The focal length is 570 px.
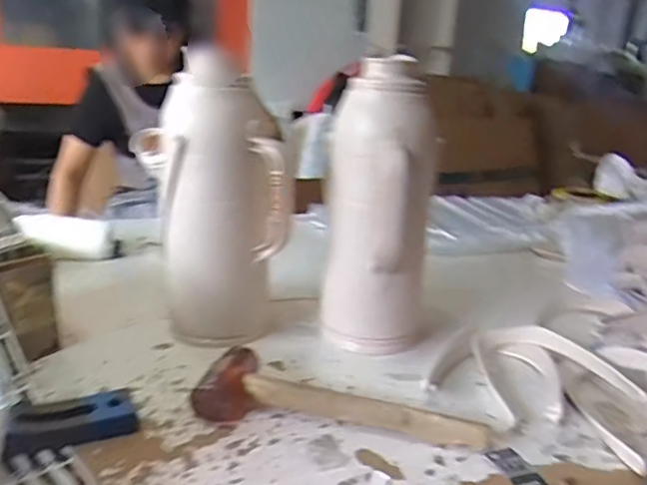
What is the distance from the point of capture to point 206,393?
571 mm

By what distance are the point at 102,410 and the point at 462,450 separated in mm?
351

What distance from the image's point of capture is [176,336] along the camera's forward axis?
760mm

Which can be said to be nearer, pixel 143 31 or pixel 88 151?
pixel 143 31

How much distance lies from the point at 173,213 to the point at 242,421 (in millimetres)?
273

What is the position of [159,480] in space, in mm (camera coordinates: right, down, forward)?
(-141, 205, 494)

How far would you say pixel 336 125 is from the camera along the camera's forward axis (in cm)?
70.7

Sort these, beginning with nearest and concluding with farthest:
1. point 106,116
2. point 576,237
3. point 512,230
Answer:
point 576,237
point 512,230
point 106,116

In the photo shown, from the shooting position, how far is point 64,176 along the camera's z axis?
174.5 cm

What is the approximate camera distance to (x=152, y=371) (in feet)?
2.213

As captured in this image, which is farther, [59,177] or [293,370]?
[59,177]

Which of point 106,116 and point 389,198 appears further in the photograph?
point 106,116

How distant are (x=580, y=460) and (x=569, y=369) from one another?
170 millimetres

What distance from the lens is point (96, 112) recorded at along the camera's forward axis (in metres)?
1.661

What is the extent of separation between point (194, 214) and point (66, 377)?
0.236 meters

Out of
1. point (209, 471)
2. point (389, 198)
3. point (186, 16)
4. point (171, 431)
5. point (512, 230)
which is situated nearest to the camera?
point (209, 471)

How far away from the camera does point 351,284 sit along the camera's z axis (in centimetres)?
73.4

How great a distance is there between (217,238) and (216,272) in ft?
0.147

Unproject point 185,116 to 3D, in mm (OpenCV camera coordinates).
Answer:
(-161, -147, 670)

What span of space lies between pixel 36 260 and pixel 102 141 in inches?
44.26

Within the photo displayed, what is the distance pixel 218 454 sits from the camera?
53.3 centimetres

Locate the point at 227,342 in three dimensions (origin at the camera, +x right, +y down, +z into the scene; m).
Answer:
(-0.123, 0.128, 0.735)

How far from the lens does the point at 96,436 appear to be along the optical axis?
55.2 centimetres
